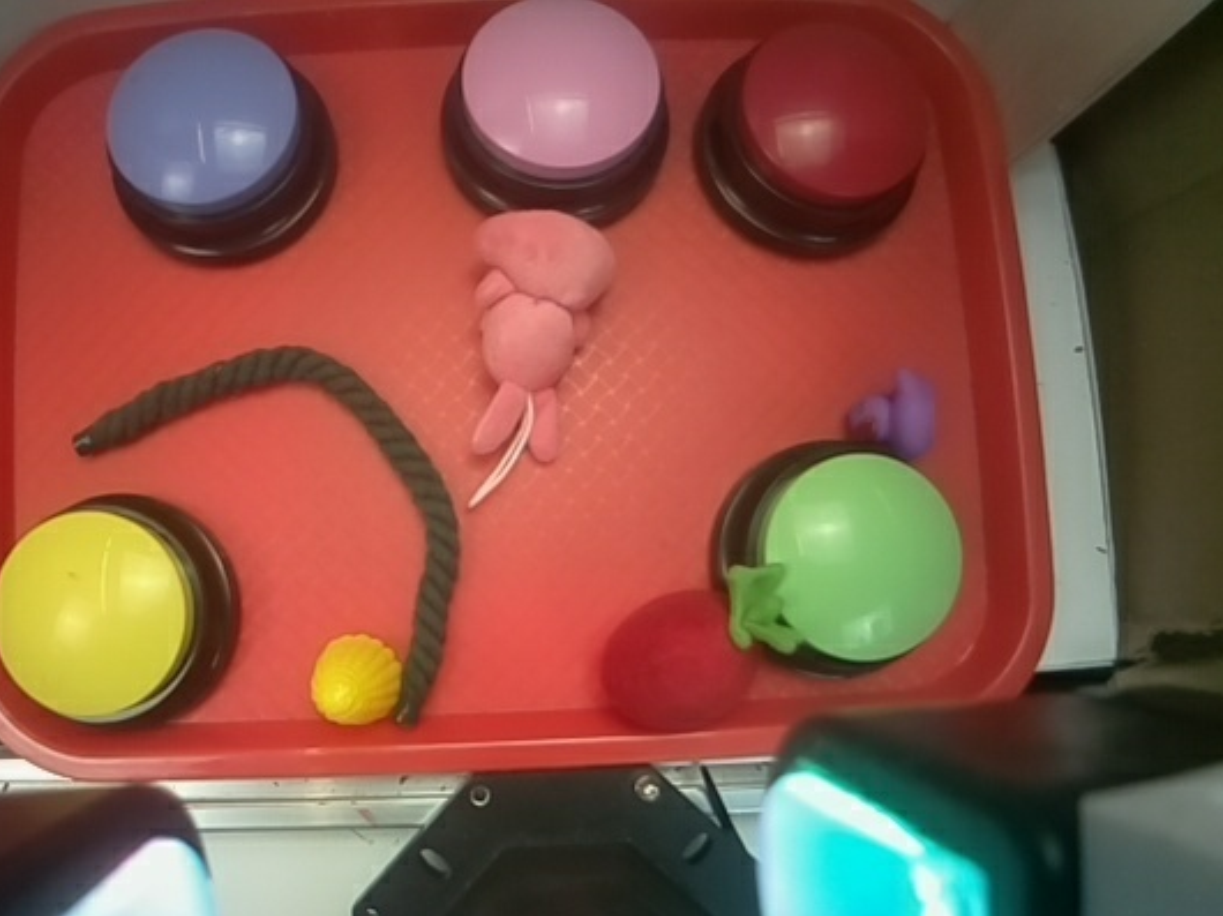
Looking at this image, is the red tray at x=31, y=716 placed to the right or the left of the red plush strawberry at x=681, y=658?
left
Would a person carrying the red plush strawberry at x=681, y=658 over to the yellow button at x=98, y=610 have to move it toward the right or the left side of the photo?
left
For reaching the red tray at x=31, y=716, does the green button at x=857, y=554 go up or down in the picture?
down
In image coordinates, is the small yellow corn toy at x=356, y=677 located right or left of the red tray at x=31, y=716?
right
